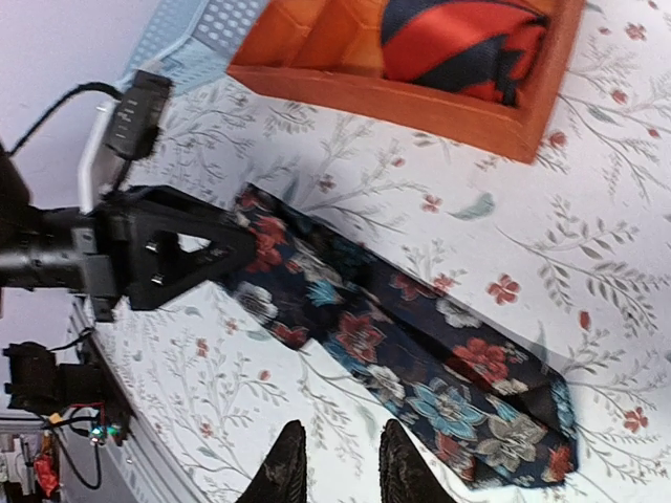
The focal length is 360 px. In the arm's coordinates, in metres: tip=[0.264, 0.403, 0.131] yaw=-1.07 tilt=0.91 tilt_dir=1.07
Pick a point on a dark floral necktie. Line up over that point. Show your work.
Dark floral necktie: at (476, 397)
Going straight down, the gripper lands at: (447, 392)
Error right in the image ≈ 0.015 m
Error up in the image ≈ -0.004 m
Image right, in the arm's axes = (cos(yaw), sin(yaw)) = (cos(-1.07), sin(-1.07)) = (0.480, -0.877)
Image up, in the arm's axes = (-sin(yaw), cos(yaw)) = (0.877, 0.480)
Move = error right × image right + error up × image up = 0.015 × (0.480, -0.877) + (-0.004) × (0.877, 0.480) = (0.004, -0.015) m
New position = tip + move = (0.264, 0.403) + (0.004, -0.015) = (0.268, 0.388) m
Length of the move = √(0.004² + (-0.015)²) = 0.016 m
Already lined up (within 0.02 m)? 0.016 < 0.02, so yes
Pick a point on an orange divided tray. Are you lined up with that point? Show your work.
Orange divided tray: at (310, 51)
Going straight down, the gripper lands at: (447, 392)
Error right in the image ≈ -0.066 m
Error up in the image ≈ 0.240 m
Image right, in the arm's axes = (cos(yaw), sin(yaw)) = (cos(-1.07), sin(-1.07)) = (0.480, -0.877)
Image up, in the arm's axes = (-sin(yaw), cos(yaw)) = (0.877, 0.480)
Move = error right × image right + error up × image up = -0.066 × (0.480, -0.877) + 0.240 × (0.877, 0.480) = (0.179, 0.173) m
New position = tip + move = (0.264, 0.403) + (0.179, 0.173) = (0.443, 0.576) m
Length of the move = √(0.179² + 0.173²) = 0.249 m
Lined up (within 0.02 m)? 0.249 ≥ 0.02, so no
